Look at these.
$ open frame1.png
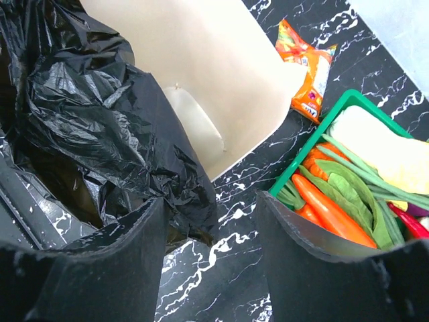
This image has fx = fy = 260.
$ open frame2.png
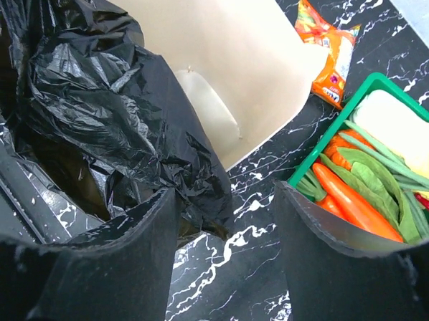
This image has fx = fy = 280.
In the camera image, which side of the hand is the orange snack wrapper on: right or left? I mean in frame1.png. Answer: right
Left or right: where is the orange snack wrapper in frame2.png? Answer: right
